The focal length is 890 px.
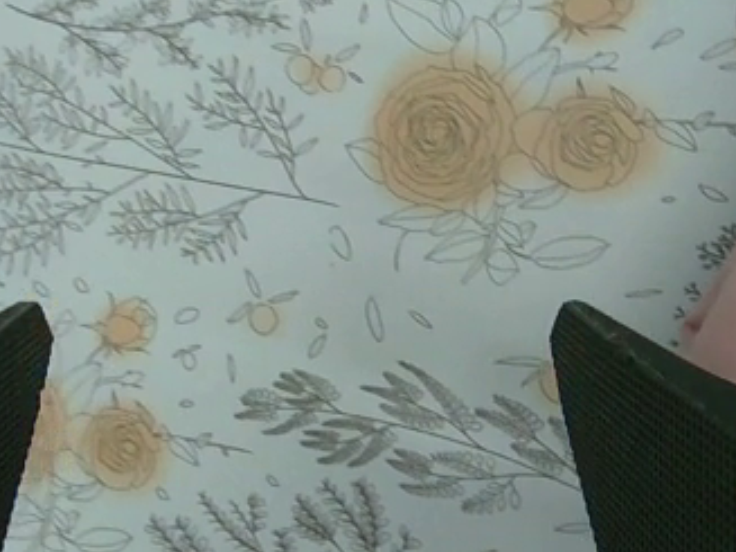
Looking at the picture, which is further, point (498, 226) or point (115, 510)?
point (115, 510)

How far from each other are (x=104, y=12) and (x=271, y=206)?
8.8 cm

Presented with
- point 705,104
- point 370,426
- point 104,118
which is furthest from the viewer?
point 104,118

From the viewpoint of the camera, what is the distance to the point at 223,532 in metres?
0.274

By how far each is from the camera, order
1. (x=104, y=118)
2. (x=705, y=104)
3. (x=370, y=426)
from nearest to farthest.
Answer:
(x=705, y=104)
(x=370, y=426)
(x=104, y=118)

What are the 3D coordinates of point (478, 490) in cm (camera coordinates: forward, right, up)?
(25.5, 3.0, -5.9)

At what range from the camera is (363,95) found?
0.261 metres

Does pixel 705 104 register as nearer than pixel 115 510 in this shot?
Yes

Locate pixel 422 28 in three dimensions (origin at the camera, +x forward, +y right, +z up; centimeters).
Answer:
(25.6, 1.6, 7.3)

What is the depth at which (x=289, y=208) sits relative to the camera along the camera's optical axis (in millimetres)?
268

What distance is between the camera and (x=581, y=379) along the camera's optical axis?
0.139m

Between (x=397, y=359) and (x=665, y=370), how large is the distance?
0.150 meters

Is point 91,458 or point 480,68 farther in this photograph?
point 91,458

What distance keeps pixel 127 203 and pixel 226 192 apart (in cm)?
3.5

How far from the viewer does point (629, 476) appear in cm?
11.9

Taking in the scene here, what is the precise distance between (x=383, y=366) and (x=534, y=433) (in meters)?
0.046

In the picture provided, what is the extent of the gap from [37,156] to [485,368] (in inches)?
6.39

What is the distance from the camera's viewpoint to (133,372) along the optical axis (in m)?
0.282

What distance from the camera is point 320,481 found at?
0.267 metres

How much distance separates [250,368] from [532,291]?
0.087m

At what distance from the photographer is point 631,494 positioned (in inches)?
4.67

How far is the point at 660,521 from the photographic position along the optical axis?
0.360ft

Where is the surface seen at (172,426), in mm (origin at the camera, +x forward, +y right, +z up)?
(278, -62, -47)
